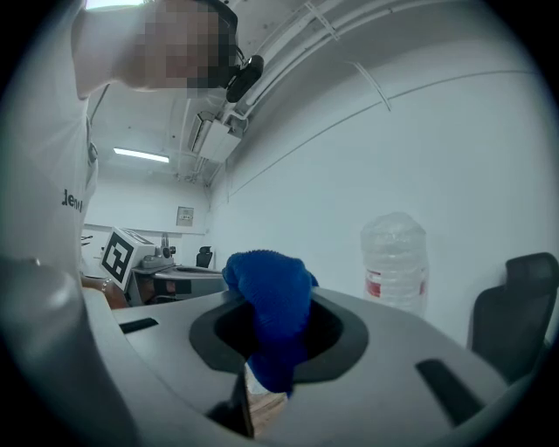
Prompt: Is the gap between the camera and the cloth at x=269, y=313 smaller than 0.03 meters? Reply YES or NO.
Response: NO

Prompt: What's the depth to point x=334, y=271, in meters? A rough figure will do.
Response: It's about 0.75 meters away.

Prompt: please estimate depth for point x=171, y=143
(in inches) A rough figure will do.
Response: Estimated at 79 inches.

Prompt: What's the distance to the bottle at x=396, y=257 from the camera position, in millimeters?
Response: 329 millimeters.

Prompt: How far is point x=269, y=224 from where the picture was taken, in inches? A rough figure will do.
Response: It's 51 inches away.

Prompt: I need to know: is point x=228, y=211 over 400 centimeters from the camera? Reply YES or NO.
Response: NO

